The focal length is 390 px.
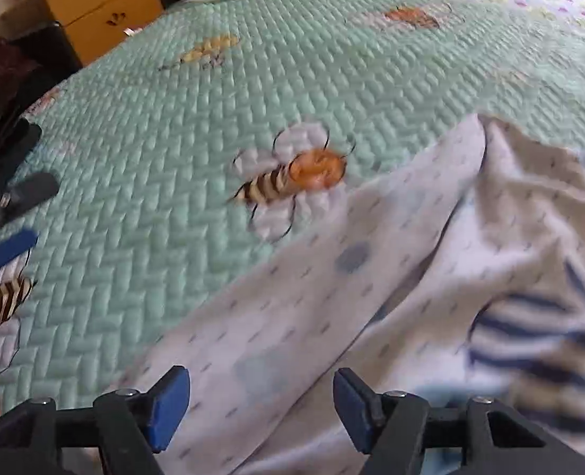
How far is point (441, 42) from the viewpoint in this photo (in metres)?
0.450

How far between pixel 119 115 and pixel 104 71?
0.716ft

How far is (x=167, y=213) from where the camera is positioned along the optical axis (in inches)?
12.27

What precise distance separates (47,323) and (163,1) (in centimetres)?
160.9

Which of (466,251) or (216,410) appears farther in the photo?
(466,251)

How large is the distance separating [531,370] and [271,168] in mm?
243

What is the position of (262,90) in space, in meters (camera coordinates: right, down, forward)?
(-0.031, -0.165, 0.422)

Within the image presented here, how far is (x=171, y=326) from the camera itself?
23.8 cm

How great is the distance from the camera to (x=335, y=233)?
0.838 feet

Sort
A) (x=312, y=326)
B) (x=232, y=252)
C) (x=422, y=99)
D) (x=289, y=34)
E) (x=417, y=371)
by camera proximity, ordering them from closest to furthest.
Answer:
(x=417, y=371)
(x=312, y=326)
(x=232, y=252)
(x=422, y=99)
(x=289, y=34)

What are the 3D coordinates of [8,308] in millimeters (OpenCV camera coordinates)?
(-246, 56, 276)

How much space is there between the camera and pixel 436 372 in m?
0.179

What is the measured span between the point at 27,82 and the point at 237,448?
3.853 ft

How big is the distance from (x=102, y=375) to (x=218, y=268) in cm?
10.5

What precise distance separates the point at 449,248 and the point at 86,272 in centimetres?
26.7

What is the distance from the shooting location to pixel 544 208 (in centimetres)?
23.8

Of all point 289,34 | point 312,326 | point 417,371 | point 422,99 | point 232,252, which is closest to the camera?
point 417,371

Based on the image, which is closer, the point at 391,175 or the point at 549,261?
the point at 549,261

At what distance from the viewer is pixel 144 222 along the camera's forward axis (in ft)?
1.019

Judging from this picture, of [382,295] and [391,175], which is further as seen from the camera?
[391,175]

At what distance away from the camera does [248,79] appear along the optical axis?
1.477ft

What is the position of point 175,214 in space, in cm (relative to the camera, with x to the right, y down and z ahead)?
(-9.3, -1.9, 30.8)

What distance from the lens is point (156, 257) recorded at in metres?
0.282
